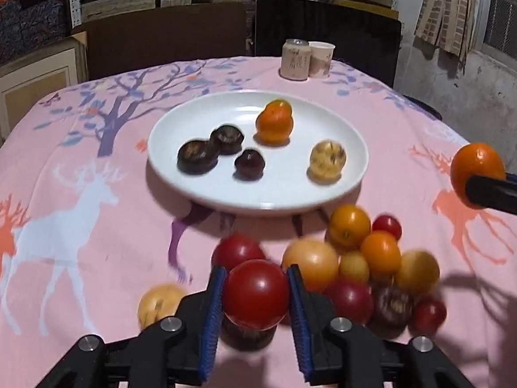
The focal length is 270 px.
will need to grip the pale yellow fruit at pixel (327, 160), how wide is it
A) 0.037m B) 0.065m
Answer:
A)
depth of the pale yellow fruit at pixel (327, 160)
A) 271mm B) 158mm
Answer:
A)
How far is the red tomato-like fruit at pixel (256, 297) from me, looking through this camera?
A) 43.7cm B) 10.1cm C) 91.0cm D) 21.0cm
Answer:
B)
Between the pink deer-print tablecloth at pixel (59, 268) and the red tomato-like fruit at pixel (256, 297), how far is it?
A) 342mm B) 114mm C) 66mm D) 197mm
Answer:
D)
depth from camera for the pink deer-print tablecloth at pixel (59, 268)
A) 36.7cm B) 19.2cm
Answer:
B)
